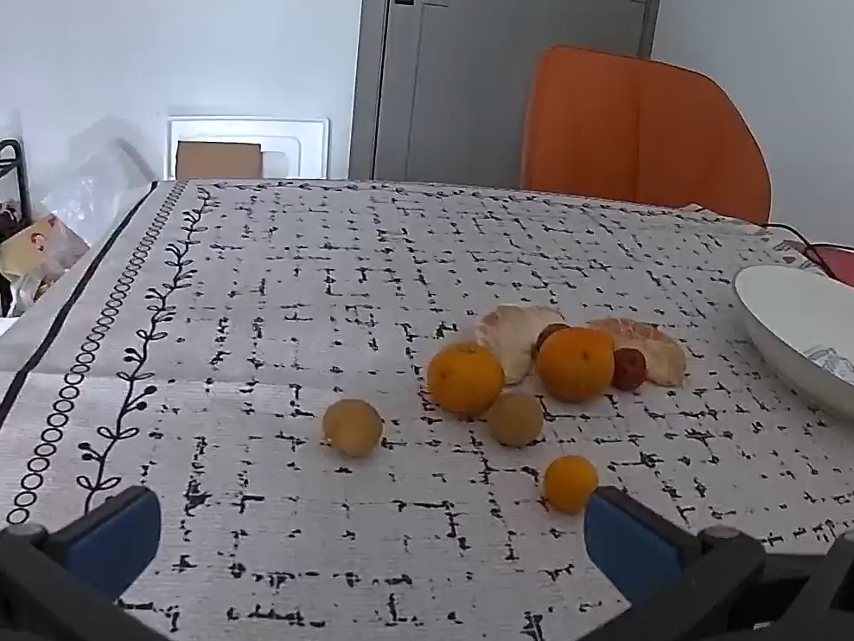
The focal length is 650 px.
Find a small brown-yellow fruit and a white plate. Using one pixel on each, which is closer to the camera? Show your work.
Small brown-yellow fruit: pixel (350, 423), depth: about 28.8 cm
White plate: pixel (845, 349), depth: about 42.0 cm
Comparison: 28.8 < 42.0
Closer to the camera: small brown-yellow fruit
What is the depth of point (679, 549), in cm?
9.2
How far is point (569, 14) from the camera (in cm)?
165.4
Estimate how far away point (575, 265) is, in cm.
50.5
